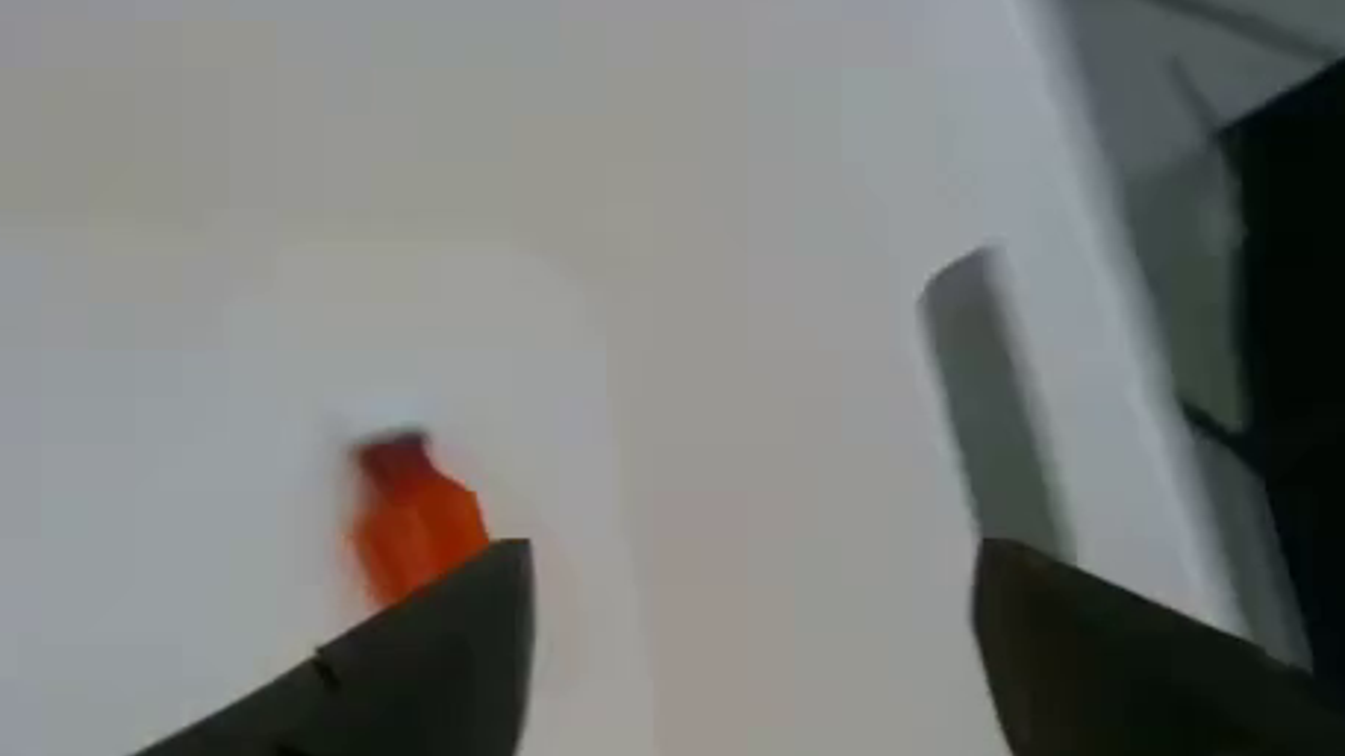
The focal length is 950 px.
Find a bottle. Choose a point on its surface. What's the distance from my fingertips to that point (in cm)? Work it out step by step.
Where the fingertips would meet: at (750, 573), depth ≈ 10.9 cm
Bottle: at (422, 536), depth ≈ 33.9 cm
Forward = object depth − fingertip depth = 33.9 − 10.9 = 23.0 cm
Right of the fingertips ≈ -9.5 cm
Down from the fingertips ≈ 2.6 cm
Total distance = √(forward² + right² + down²) = √(23.0² + (-9.5)² + 2.6²) = 25.0 cm
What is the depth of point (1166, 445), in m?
0.20
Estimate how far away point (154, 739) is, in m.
0.29
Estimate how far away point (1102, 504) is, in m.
0.20
